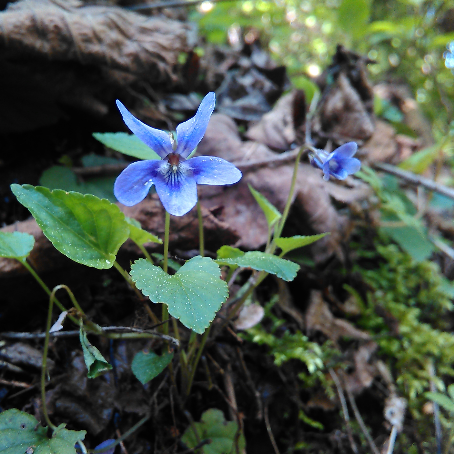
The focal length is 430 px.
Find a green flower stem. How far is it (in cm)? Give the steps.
Location: (46, 360)
Opposite edges: (46, 423), (55, 287)
Apparent size = sqrt((55 - 46)**2 + (423 - 287)**2) = 136 px
True size ~ 2.4 cm
Depth = focal length * true size / apparent size = 430 * 2.4 / 136 = 7.6 cm
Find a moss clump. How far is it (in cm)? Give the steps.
Location: (408, 316)
Opposite edges: (380, 244), (442, 387)
Apparent size = sqrt((442 - 380)**2 + (387 - 244)**2) = 156 px
True size ~ 4.7 cm
Depth = focal length * true size / apparent size = 430 * 4.7 / 156 = 13.0 cm
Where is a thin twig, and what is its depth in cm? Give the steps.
Location: (110, 329)
Opposite edges: (1, 334), (180, 342)
Apparent size = sqrt((180 - 1)**2 + (342 - 334)**2) = 179 px
True size ~ 3.6 cm
Depth = focal length * true size / apparent size = 430 * 3.6 / 179 = 8.6 cm
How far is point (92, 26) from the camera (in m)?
0.11
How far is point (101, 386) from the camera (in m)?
0.09
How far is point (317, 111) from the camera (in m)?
0.15
